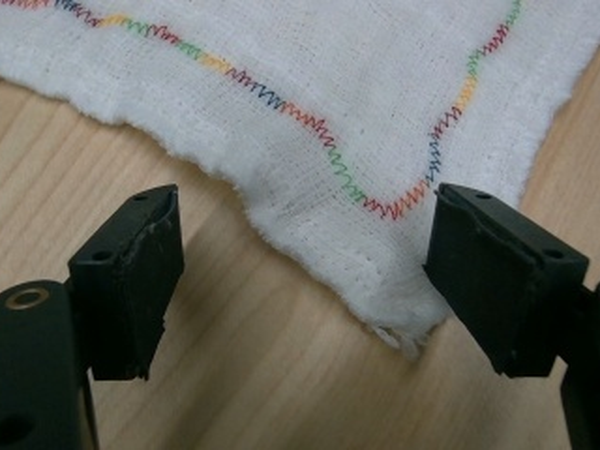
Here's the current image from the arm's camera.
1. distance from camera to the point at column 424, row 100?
12.5 centimeters
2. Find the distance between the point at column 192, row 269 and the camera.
10.5 centimeters
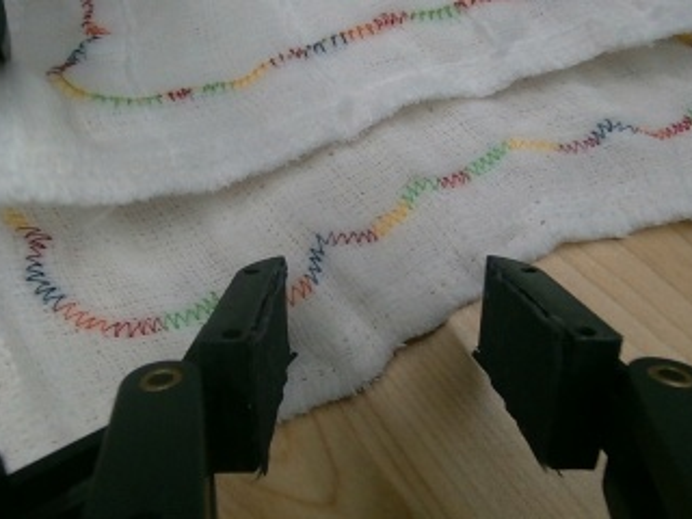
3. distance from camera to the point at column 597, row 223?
13.0 centimeters
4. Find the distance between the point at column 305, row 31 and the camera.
14.4 centimeters
